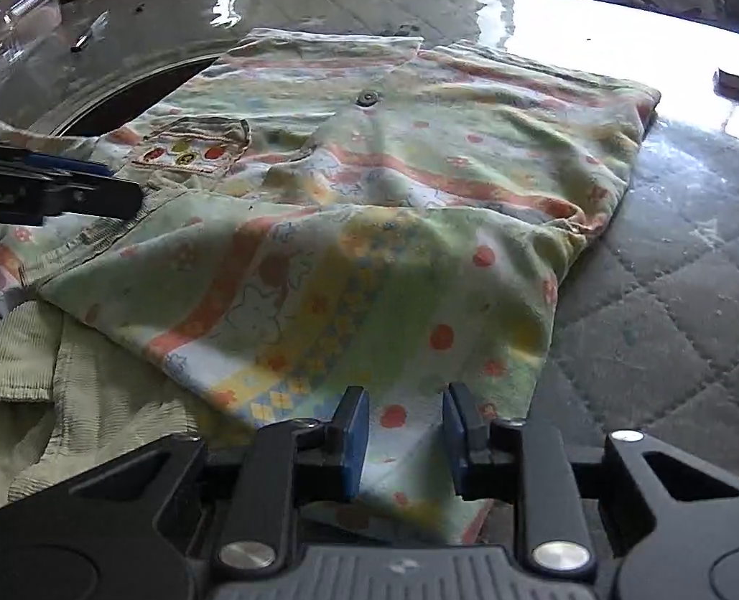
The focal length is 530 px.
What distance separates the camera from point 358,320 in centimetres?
19.2

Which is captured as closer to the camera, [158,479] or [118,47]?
[158,479]

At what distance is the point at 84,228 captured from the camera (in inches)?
10.36

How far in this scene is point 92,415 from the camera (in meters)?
0.18

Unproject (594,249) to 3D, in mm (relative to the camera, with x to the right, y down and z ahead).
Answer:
(101, -22, 225)

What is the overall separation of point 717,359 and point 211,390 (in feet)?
0.63

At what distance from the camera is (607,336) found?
0.19 m

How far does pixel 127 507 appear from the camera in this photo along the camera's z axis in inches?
2.64

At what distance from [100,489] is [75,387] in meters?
0.13

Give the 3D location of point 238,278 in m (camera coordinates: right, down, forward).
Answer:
(-0.051, -0.008, 0.204)

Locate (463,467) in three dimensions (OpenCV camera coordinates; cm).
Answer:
(1.7, 3.2, 9.7)

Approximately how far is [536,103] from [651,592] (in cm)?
31.6

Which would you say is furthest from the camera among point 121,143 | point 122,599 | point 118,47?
point 118,47

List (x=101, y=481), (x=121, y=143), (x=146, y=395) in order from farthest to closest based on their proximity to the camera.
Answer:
(x=121, y=143) > (x=146, y=395) > (x=101, y=481)

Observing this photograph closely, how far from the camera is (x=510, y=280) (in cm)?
18.9

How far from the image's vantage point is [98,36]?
0.52 metres

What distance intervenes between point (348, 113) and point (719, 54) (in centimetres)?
35.5

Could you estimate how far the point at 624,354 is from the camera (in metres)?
0.19

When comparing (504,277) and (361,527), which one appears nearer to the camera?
(361,527)

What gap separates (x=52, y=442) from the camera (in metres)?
0.17

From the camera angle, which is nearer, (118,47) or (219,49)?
(219,49)

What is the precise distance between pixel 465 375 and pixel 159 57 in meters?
0.43

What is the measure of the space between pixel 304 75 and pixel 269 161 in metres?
0.12
